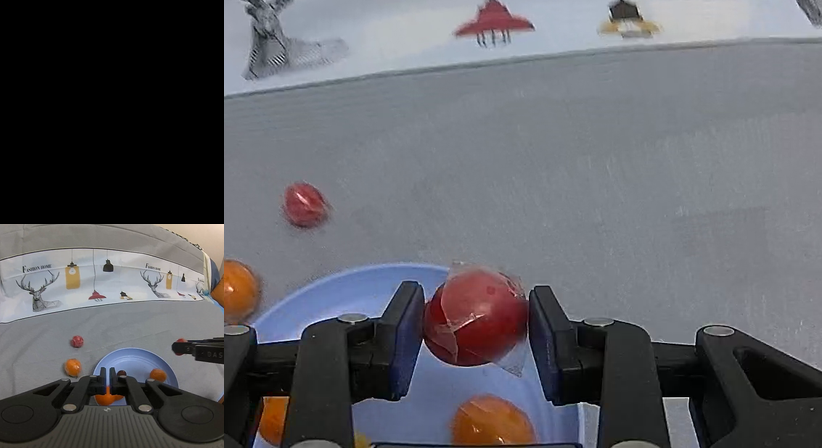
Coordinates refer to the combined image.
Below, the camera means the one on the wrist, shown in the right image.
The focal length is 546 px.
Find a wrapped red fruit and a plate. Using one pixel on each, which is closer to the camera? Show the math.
Wrapped red fruit: pixel (476, 317), depth ≈ 13.6 cm
Plate: pixel (337, 294), depth ≈ 31.2 cm
Depths: 13.6 < 31.2
Answer: wrapped red fruit
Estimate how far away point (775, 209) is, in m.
0.337
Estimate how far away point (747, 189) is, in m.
0.354
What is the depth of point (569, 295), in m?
0.316
